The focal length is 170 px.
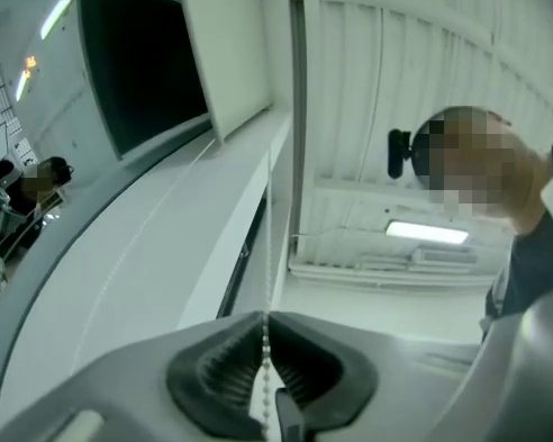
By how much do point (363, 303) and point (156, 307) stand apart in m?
2.850

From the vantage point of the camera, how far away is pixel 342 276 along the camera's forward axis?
7.429 ft

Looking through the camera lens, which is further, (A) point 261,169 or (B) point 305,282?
(B) point 305,282

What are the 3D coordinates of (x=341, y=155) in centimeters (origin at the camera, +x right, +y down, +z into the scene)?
(59.8, -59.8, 148.4)

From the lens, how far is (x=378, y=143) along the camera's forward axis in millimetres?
1333

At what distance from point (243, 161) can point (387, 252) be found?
259.6 centimetres

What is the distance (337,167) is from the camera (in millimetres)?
1564

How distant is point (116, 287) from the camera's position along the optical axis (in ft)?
0.512

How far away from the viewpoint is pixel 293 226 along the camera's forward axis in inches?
82.00

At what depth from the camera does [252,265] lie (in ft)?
3.611

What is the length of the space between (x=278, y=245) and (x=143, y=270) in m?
1.068

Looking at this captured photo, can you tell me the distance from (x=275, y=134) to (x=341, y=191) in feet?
3.760

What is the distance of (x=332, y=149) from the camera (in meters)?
1.456

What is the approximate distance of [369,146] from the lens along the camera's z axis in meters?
1.373

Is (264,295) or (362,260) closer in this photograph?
(264,295)

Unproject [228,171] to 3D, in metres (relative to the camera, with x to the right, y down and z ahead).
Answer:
(-0.105, -0.112, 0.362)

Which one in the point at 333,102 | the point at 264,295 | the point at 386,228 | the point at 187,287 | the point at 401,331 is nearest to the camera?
the point at 187,287

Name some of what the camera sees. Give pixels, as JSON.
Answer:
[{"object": "bead chain", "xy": [265, 350]}]
